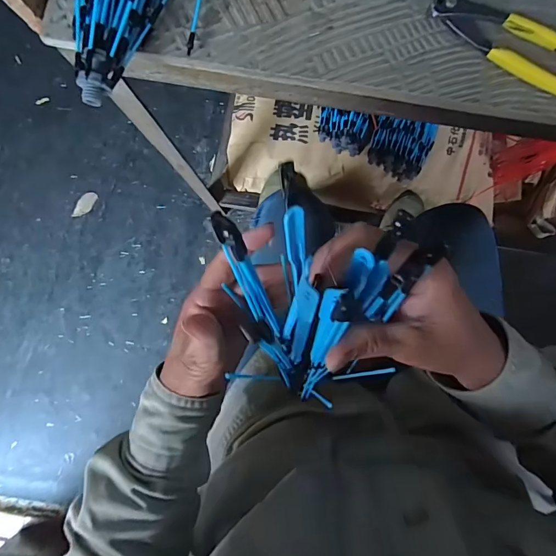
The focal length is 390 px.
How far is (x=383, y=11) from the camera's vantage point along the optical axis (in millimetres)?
306

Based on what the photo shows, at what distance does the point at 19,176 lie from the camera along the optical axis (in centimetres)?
106.8

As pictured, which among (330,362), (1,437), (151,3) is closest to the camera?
(330,362)

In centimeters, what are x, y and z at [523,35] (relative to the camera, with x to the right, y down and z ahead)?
(20.7, -20.4, 29.6)

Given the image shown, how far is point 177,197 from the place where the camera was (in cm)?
105.8

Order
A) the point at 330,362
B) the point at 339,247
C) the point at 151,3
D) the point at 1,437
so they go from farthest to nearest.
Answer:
the point at 1,437
the point at 151,3
the point at 339,247
the point at 330,362

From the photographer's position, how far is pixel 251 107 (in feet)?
2.89

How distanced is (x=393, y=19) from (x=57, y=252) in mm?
1020

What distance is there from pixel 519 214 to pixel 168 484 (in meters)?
0.97

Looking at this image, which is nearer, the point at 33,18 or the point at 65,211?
the point at 33,18

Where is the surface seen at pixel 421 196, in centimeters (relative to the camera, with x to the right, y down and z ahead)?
(33.6, -19.5, 88.0)

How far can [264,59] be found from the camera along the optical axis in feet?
1.00

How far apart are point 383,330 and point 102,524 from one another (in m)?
0.24

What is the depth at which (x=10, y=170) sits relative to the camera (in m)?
1.07

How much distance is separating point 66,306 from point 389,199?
854mm

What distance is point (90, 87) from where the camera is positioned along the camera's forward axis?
28.0cm

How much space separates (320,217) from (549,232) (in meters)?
0.67

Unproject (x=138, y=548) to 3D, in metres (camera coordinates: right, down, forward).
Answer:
(-0.093, 0.180, 0.300)

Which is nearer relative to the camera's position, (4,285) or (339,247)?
(339,247)

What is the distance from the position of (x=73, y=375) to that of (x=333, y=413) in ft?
2.85

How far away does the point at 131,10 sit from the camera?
27.7cm

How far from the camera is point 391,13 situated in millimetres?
305

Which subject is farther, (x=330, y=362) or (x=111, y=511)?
(x=111, y=511)
